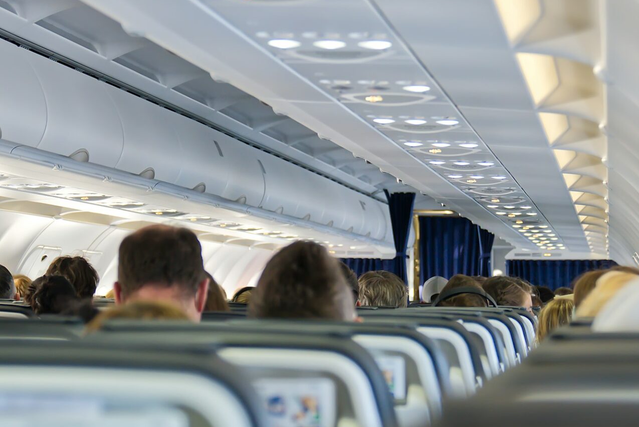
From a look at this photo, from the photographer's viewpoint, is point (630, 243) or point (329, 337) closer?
point (329, 337)

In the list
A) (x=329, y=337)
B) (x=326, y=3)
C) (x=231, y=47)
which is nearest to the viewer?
(x=329, y=337)

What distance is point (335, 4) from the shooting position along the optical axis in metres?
6.13

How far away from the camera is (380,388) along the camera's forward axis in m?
2.35

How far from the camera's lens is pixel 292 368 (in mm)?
2273

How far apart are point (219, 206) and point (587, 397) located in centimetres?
1438

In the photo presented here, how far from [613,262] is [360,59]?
35639 millimetres

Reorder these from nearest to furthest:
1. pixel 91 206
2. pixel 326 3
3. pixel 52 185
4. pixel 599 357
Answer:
pixel 599 357, pixel 326 3, pixel 52 185, pixel 91 206

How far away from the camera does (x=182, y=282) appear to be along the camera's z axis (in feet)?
13.8

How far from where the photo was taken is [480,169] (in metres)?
14.1

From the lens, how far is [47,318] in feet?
12.3

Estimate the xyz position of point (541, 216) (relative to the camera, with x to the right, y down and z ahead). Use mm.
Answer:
(4683, 69, 21539)

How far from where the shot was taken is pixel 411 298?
117 ft

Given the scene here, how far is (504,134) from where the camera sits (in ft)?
35.7

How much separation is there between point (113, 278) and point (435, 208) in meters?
15.1

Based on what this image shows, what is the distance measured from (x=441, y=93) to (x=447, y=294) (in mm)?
1753

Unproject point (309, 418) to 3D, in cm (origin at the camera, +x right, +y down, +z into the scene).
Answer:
(-2, 48, 244)

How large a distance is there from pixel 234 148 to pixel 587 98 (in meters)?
7.66

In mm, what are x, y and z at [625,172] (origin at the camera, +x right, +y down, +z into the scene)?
(3528, -476, 11705)

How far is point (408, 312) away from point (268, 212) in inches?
452

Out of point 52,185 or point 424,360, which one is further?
point 52,185

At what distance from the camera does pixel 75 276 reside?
767 centimetres
